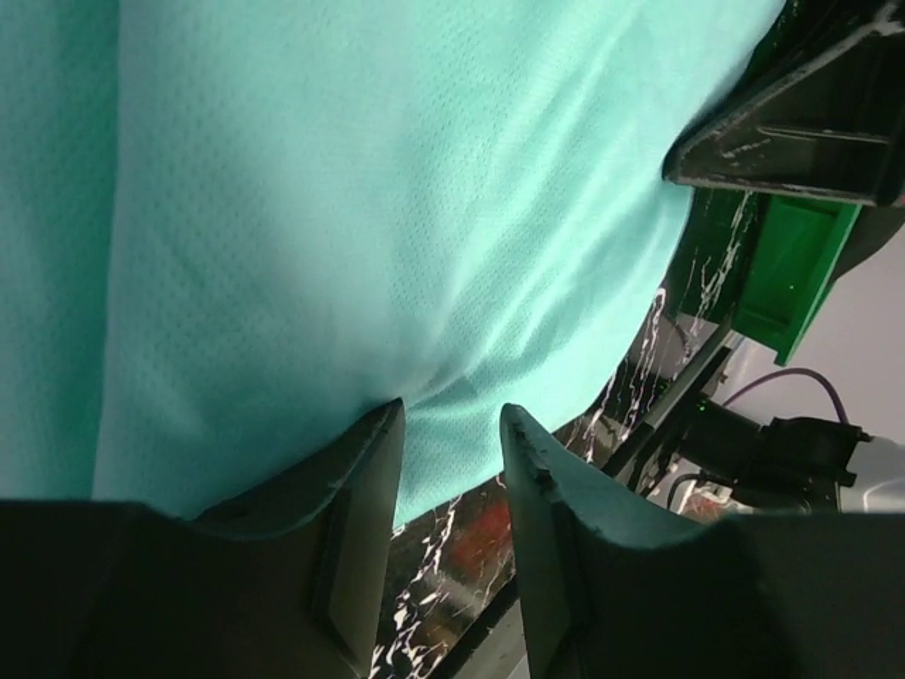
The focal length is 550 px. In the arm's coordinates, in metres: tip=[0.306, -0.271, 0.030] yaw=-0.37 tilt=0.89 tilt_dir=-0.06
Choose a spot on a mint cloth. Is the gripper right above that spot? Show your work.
Mint cloth: pixel (287, 215)
Spot straight below the gripper: (417, 398)
Offset right in the image: about -0.031 m
Offset up in the image: about 0.064 m
Image right, in the arm's axes = (cos(yaw), sin(yaw)) = (cos(-0.37), sin(-0.37)) = (0.932, -0.362)
Image up, in the arm's axes = (-sin(yaw), cos(yaw)) = (0.362, 0.932)
Move = offset right * image right + offset up * image up = -0.031 * (0.932, -0.362) + 0.064 * (0.362, 0.932) = (-0.006, 0.071) m
Target = tip + move = (0.306, -0.271) + (-0.006, 0.071) = (0.300, -0.200) m
Length of the move = sqrt((-0.006)^2 + 0.071^2) = 0.071 m
Lined up (within 0.02 m)? 0.071 >= 0.02, so no
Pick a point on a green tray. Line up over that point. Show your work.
Green tray: pixel (806, 232)
Spot straight below the gripper: (417, 398)
Offset right in the image: about 0.394 m
Offset up in the image: about -0.072 m (measured in the arm's xy plane; from this camera angle, the point appears above the landing spot)
Image right, in the arm's axes = (cos(yaw), sin(yaw)) = (cos(-0.37), sin(-0.37)) = (0.932, -0.362)
Image up, in the arm's axes = (-sin(yaw), cos(yaw)) = (0.362, 0.932)
Move = offset right * image right + offset up * image up = 0.394 * (0.932, -0.362) + (-0.072) * (0.362, 0.932) = (0.341, -0.210) m
Target = tip + move = (0.306, -0.271) + (0.341, -0.210) = (0.647, -0.481) m
Length of the move = sqrt(0.341^2 + (-0.210)^2) = 0.400 m
Lined up already (within 0.02 m)? 0.400 >= 0.02, so no
